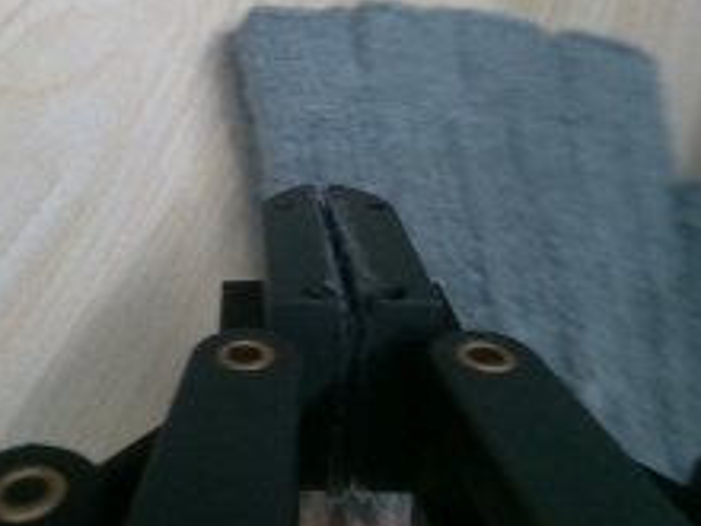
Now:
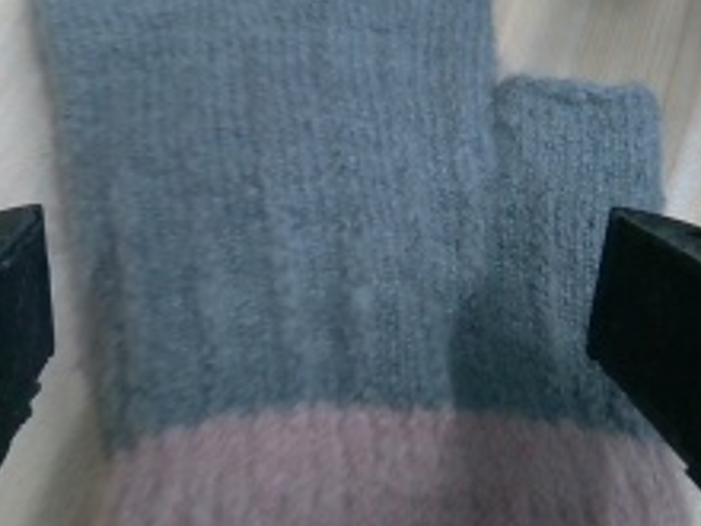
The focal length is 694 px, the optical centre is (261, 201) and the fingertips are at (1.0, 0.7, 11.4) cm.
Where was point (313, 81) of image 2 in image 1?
[516, 169]
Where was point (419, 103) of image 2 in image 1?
[611, 199]
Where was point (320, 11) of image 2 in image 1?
[512, 98]
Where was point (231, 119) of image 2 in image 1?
[445, 201]
